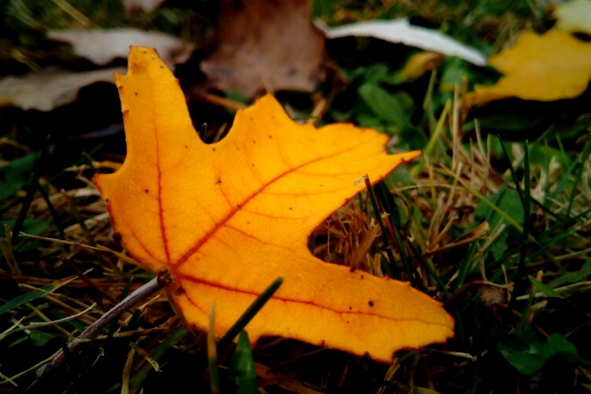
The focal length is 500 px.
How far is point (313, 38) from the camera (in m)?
0.204
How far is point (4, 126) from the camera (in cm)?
18.6
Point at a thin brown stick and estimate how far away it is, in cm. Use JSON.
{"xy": [108, 319], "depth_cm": 10.3}
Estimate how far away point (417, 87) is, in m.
0.205
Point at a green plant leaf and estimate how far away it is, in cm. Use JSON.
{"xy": [535, 351], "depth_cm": 11.4}
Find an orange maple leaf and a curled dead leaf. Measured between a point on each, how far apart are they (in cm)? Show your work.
Orange maple leaf: at (255, 219), depth ≈ 11.1 cm
Curled dead leaf: at (408, 37), depth ≈ 20.2 cm
Gap in the image plane ≈ 8.7 cm
Depth gap = 20.2 - 11.1 = 9.1 cm
Straight-line distance = √(gap in the image plane² + depth gap²) = √(8.7² + 9.1²) = 12.6 cm
